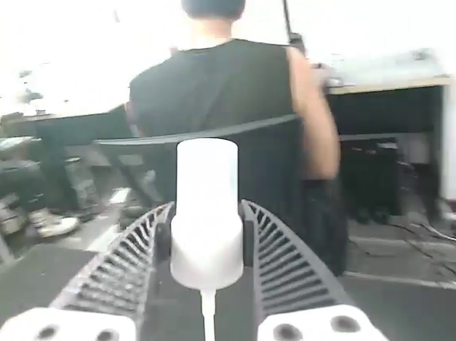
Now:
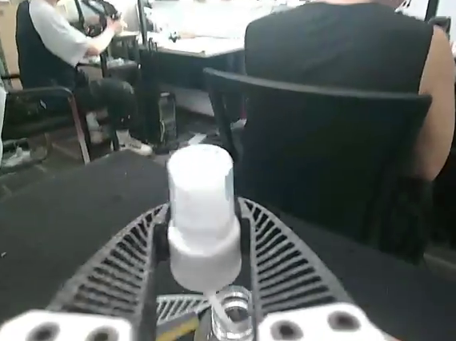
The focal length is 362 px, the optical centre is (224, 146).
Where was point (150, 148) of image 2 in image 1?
[74, 219]
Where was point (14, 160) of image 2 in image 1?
out of view
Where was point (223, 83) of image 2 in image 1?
[119, 149]
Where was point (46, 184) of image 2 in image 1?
out of view
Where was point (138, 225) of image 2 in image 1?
on the gripper
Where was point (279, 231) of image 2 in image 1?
on the gripper
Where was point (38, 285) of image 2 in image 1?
out of view
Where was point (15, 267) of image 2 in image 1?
out of view
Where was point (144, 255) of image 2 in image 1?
on the gripper
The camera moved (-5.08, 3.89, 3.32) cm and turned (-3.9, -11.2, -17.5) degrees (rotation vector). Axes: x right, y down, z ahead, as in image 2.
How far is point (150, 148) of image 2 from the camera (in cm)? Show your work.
Match in image 1: (74, 219)
Lens distortion: small
Corrected for the turn = (74, 219) rotated by (3.9, 11.2, 17.5) degrees = (141, 156)
Parallax in x = 141 − 150 = -9 px, too small to triangulate
Depth ≈ 206.7 cm
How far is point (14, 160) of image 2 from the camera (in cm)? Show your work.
Match in image 1: out of view, so can't triangulate
Depth ≈ 206.5 cm
